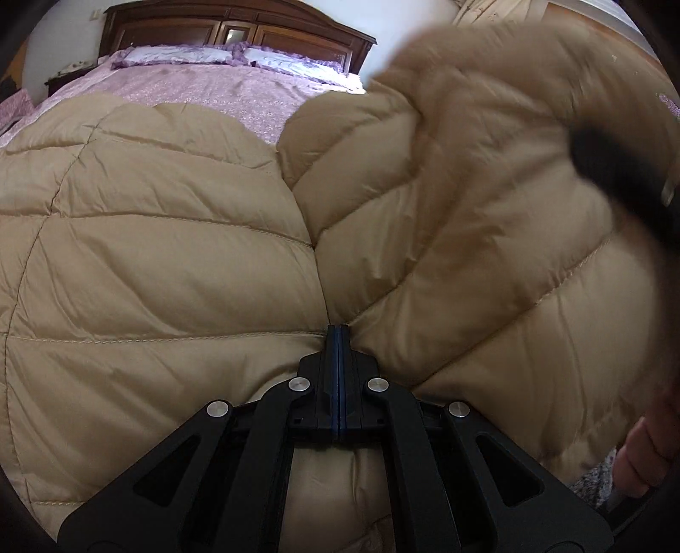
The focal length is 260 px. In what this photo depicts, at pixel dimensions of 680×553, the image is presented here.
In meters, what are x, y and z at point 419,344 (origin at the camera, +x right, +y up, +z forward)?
(0.029, -0.026, 0.087)

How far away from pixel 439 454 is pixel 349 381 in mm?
41

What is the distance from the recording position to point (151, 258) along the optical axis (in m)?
0.080

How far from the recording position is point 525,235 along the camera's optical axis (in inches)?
2.56

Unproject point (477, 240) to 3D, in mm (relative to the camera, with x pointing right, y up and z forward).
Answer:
(47, 10, 78)

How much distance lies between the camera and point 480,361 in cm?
7.0

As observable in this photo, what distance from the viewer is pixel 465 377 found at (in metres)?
0.071

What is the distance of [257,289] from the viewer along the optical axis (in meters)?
0.107

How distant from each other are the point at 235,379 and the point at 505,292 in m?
0.098

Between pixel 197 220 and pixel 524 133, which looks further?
pixel 197 220

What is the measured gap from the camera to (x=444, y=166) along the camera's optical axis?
0.094 metres

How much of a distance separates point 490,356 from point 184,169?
6.03 inches

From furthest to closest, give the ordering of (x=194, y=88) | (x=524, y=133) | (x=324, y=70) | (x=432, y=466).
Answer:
(x=324, y=70)
(x=194, y=88)
(x=524, y=133)
(x=432, y=466)

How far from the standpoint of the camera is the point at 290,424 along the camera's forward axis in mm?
66

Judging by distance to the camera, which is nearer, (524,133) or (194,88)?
(524,133)

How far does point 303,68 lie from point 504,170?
64.02 inches

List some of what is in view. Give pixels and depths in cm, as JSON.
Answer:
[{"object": "pink bed", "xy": [221, 91], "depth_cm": 45.0}]

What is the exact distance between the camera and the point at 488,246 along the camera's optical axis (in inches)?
2.90
